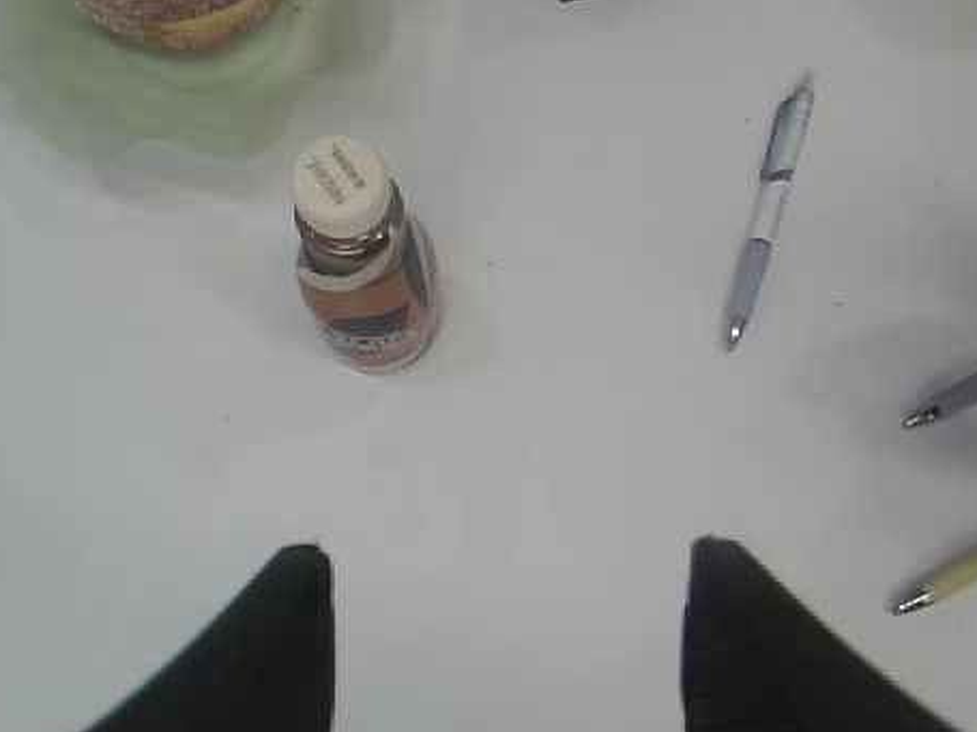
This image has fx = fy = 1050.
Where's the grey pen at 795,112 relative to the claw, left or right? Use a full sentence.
Measured against the claw, the grey pen at 795,112 lies right.
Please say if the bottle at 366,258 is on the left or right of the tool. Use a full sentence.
With the gripper as reference, the bottle at 366,258 sits to the left.
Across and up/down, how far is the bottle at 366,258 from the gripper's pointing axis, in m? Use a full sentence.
To line the gripper up with the bottle at 366,258 in its own frame, it should move 0.047 m to the left and 0.034 m down.
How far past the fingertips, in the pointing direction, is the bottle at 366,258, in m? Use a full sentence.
Depth-wise, along the approach, the bottle at 366,258 lies in front of the fingers by 0.255 m.
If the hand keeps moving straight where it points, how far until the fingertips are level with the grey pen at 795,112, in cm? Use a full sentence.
Looking down the gripper's axis, the fingertips are behind the grey pen at 795,112 by 42.5 cm.
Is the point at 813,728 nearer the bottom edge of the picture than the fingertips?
Yes.
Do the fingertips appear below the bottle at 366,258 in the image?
Yes.
